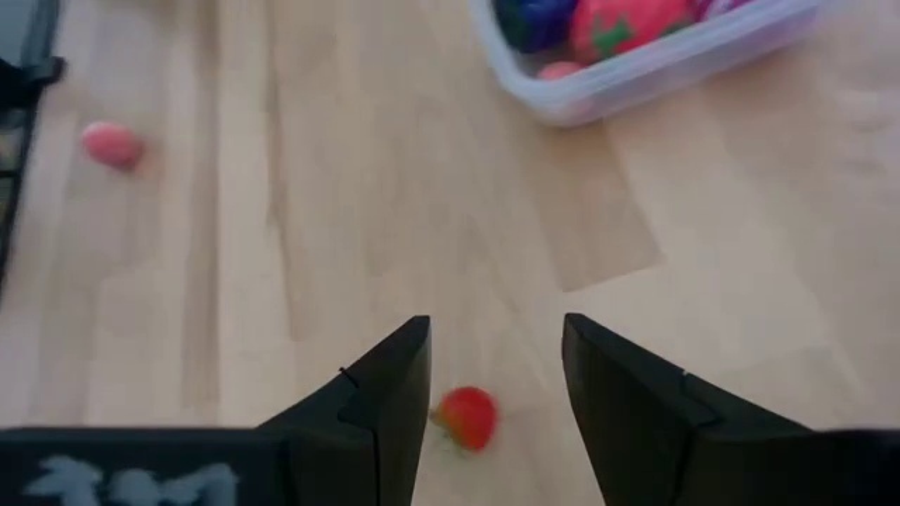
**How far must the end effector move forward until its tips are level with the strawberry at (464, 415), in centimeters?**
Approx. 5.9cm.

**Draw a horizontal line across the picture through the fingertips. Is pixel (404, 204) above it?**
Yes.

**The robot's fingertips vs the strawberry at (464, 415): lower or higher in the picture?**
Higher.

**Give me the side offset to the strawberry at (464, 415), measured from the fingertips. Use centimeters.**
0.5cm left.

